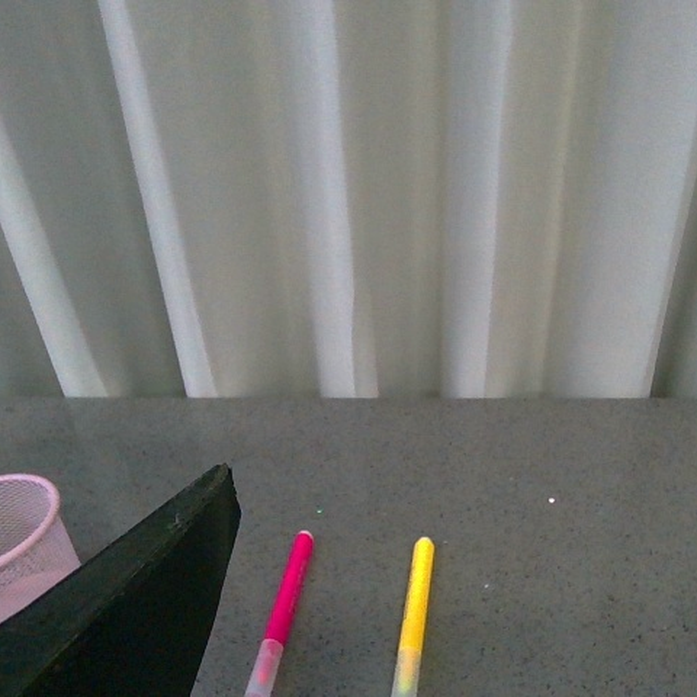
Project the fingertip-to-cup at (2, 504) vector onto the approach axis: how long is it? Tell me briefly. 194 millimeters more.
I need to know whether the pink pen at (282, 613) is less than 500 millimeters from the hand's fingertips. yes
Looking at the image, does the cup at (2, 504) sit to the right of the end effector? no
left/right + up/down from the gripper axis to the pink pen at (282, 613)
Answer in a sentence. It's 100 millimeters to the left and 279 millimeters down.
